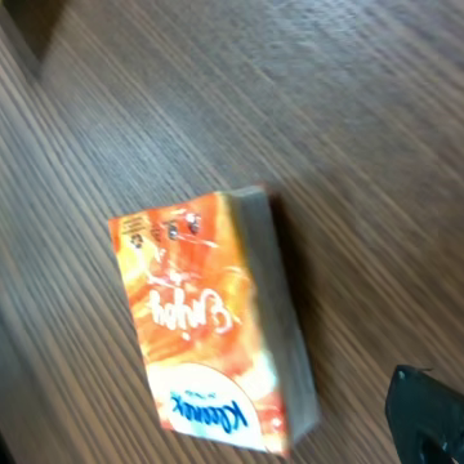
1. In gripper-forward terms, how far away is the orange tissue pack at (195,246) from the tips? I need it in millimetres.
~31 millimetres
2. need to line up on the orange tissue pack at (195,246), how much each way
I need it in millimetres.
Right by 2 millimetres, up by 19 millimetres
